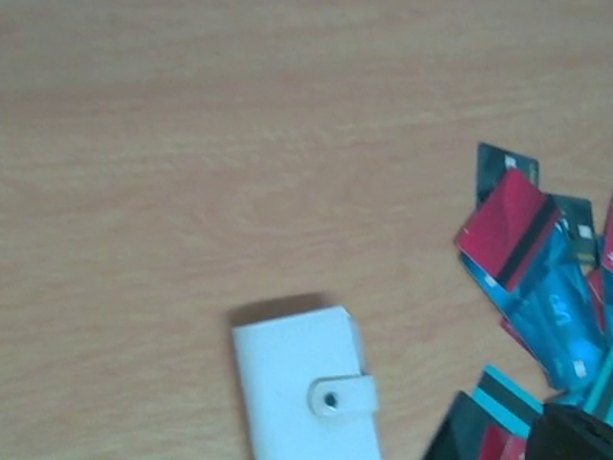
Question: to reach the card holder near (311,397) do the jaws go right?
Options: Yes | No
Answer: Yes

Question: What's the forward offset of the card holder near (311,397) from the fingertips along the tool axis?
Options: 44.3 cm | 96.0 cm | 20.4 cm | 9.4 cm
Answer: 20.4 cm

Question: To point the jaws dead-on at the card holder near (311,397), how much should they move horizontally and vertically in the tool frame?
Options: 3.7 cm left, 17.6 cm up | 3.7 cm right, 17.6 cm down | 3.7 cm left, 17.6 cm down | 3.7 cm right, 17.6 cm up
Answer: 3.7 cm right, 17.6 cm down

